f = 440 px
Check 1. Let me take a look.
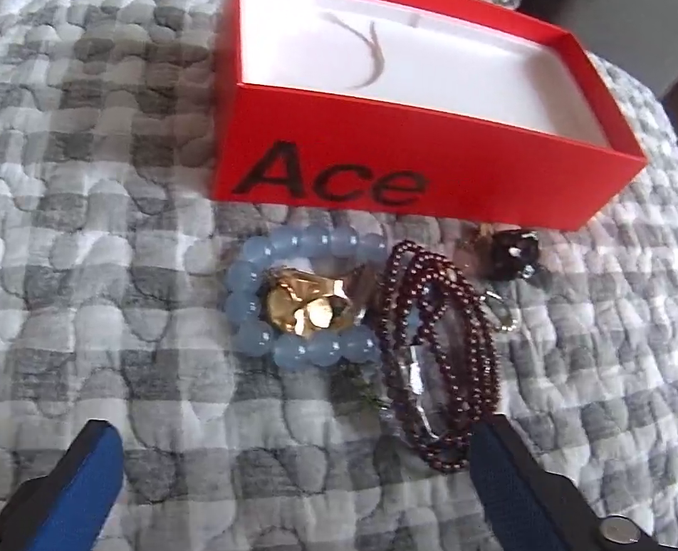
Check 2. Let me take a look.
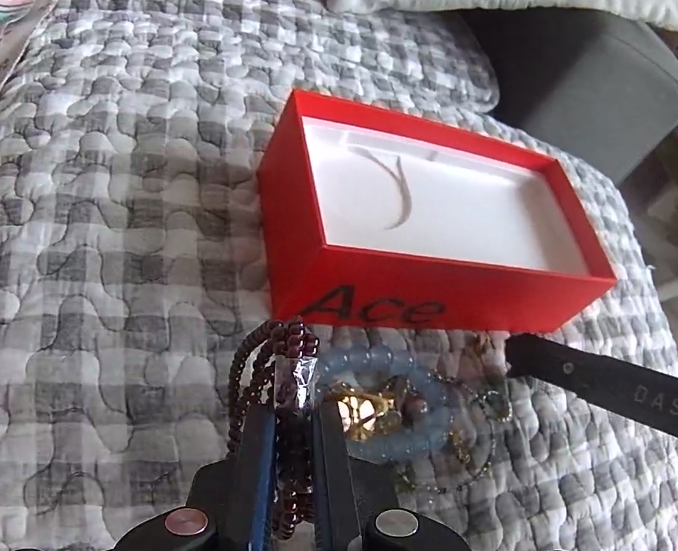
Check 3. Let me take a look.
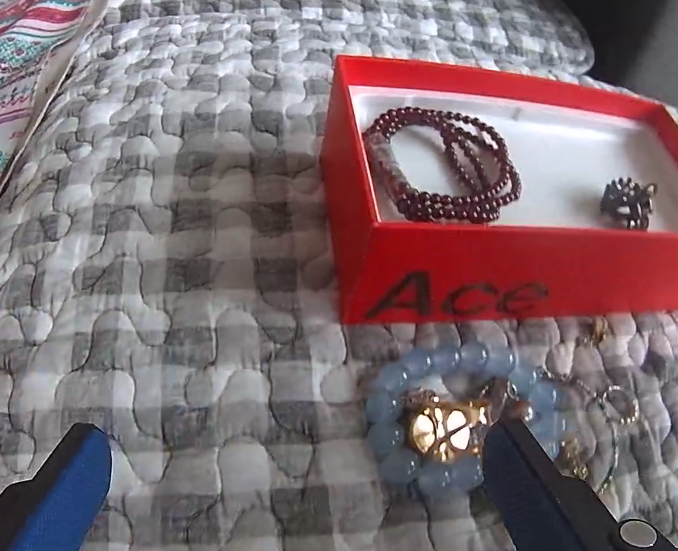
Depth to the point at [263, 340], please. 18.4 cm.
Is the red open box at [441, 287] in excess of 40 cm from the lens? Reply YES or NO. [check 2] NO.
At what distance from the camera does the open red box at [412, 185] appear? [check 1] 19.8 cm.
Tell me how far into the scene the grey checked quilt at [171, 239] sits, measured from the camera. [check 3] 20.3 cm.
